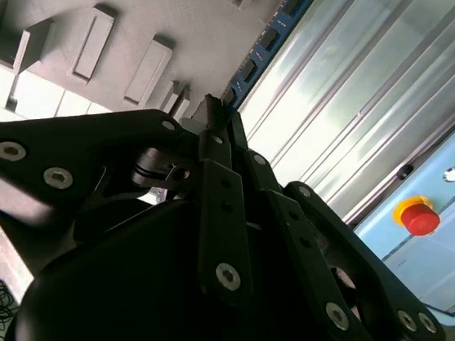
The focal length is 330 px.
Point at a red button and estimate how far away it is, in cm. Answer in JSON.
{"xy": [420, 219], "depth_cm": 29.1}
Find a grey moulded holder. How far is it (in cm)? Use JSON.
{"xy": [13, 51], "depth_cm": 23.0}
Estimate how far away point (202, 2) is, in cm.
23.4
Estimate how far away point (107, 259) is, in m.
0.065
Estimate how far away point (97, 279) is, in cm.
6.1
